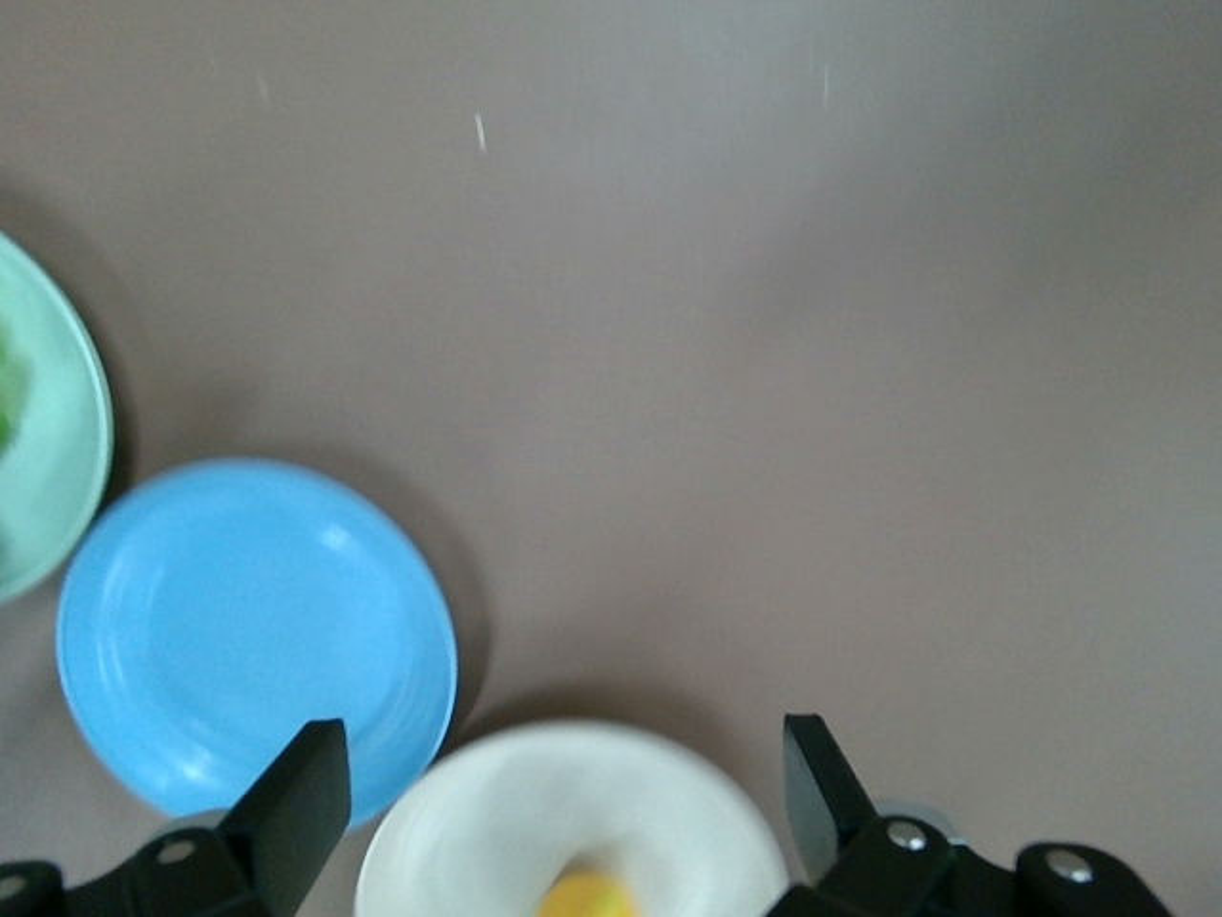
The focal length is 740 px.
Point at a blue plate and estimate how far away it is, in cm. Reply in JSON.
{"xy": [243, 602], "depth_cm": 36.3}
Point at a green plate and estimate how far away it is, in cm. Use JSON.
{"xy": [58, 421], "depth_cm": 34.8}
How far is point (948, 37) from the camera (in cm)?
32.4
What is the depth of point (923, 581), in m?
0.371
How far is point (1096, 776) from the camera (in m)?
0.382
